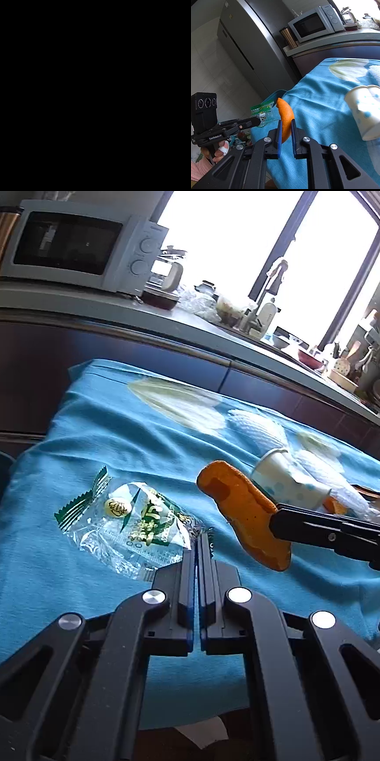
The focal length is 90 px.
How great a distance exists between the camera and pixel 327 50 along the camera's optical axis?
491 mm

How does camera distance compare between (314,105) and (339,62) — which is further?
(339,62)

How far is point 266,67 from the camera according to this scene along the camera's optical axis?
2.862ft

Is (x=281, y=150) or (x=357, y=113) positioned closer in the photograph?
(x=357, y=113)

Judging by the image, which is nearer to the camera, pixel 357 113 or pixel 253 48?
pixel 357 113

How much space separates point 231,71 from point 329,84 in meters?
1.470

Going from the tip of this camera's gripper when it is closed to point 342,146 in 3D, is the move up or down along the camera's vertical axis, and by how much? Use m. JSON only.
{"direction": "down", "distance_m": 0.034}

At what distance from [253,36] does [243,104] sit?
1112mm

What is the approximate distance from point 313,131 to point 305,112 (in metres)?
0.053

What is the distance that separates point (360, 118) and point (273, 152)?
0.384 ft

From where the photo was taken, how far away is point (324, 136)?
133mm

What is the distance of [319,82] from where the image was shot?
0.250 m

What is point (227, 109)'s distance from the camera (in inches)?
47.28

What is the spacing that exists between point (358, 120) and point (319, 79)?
0.196 m

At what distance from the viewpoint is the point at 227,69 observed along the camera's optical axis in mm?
1190

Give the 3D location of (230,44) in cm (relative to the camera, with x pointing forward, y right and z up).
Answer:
(92.7, -76.3, 70.5)

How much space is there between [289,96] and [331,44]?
459 millimetres

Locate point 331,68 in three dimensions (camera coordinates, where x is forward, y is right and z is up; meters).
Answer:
(0.294, 0.171, 0.100)

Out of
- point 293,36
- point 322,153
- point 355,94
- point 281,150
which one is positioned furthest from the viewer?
point 293,36

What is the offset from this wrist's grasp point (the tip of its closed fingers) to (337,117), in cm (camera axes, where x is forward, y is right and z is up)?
(2.0, 9.9, 0.3)

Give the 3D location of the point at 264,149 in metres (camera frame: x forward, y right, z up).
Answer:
(0.065, -0.018, -0.047)

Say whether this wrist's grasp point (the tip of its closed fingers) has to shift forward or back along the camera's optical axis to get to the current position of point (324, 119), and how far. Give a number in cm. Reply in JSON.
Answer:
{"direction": "forward", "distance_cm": 3.4}

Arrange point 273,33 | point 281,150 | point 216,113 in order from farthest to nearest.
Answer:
point 273,33, point 216,113, point 281,150

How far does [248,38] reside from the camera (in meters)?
0.685

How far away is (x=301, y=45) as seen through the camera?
1.996 feet

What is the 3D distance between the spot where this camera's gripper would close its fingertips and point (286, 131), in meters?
0.014

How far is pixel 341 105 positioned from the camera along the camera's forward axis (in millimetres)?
162
